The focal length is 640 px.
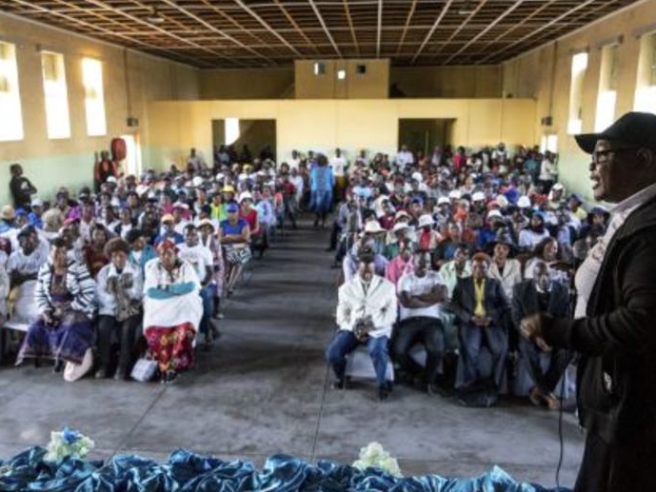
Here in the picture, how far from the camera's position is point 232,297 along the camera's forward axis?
8282mm

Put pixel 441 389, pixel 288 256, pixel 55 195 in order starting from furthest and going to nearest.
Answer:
pixel 55 195
pixel 288 256
pixel 441 389

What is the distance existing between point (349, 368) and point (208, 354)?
1529 mm

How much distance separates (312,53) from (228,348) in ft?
47.3

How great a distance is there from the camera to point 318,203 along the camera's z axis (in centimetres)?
1390

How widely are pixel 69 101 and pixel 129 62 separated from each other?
3850mm

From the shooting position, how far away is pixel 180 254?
6537 mm

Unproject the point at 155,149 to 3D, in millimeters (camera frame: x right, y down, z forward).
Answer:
(-5096, -2839, 18952)

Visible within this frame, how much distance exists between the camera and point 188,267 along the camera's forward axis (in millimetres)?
5942

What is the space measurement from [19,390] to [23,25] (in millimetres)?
9095

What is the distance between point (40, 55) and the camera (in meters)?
12.7

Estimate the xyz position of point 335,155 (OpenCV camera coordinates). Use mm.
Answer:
(215, -2597, 18571)

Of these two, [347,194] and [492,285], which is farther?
[347,194]

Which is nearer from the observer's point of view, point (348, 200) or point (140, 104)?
point (348, 200)

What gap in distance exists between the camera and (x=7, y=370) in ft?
19.3

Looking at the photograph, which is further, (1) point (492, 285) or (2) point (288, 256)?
(2) point (288, 256)

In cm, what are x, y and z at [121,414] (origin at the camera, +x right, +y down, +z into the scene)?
(-162, 132, 499)

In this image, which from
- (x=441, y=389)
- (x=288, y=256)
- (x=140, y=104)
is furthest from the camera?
(x=140, y=104)

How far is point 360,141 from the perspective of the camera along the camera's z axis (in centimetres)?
1869

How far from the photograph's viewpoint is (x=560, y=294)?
17.6 ft

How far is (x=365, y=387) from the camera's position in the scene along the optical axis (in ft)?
18.2

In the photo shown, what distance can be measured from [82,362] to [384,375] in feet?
8.84

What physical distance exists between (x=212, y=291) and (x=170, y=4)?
246 inches
